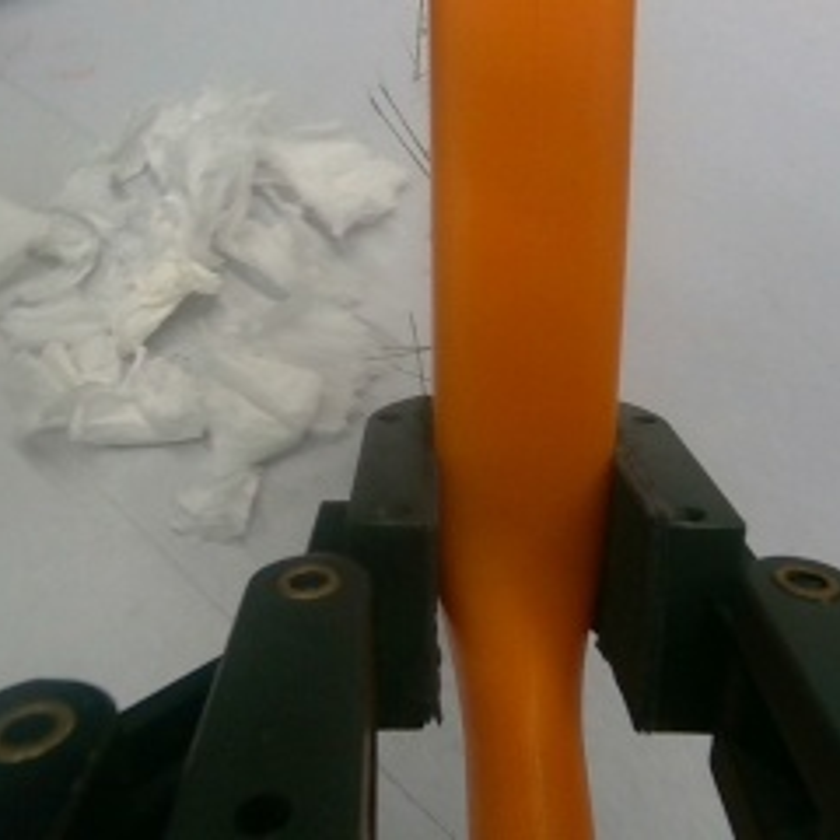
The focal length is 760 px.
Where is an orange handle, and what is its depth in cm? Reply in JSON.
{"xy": [533, 57], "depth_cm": 7.9}
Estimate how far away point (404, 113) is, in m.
0.29
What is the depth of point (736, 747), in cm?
7.4
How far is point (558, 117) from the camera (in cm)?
8.0
